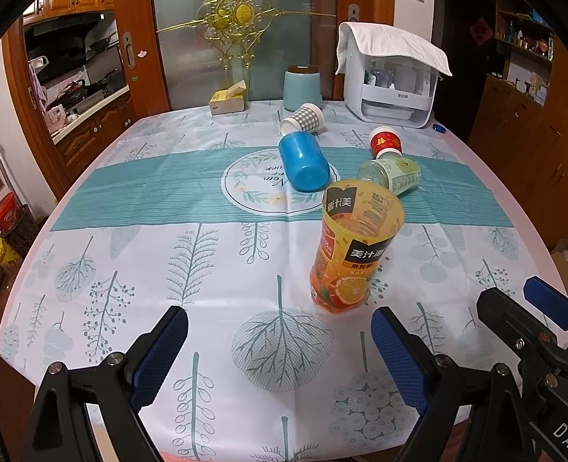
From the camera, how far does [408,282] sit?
0.26 meters

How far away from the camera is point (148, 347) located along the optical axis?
0.07 m

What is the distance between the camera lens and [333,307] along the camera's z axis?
0.23 metres

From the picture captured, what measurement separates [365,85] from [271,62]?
35.8cm

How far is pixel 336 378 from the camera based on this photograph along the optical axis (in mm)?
192

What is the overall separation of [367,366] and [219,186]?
341mm

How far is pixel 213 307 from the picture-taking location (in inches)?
9.57

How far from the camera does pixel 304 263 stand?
285 millimetres

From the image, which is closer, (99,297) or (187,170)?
(99,297)

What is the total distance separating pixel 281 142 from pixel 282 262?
224 millimetres

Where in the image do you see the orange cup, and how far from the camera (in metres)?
(356,248), 0.161 metres

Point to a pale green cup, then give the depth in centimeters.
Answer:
(392, 174), 32.0 centimeters

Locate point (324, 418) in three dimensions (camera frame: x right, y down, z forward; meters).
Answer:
(0.038, 0.166, 0.165)

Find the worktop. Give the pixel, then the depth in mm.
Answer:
[122, 252], 293 mm

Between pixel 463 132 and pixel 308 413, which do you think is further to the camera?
pixel 463 132

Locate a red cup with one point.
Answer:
(385, 143)

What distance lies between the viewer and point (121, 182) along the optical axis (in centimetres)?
41.9

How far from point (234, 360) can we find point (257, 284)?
9.0cm

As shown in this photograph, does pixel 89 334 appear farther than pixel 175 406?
Yes

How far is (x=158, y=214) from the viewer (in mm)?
346

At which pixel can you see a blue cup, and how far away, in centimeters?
(304,166), 34.3 centimeters

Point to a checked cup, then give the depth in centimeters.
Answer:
(304,120), 47.4 centimeters

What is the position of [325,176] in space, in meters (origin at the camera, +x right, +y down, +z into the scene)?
(0.063, -0.082, 0.356)
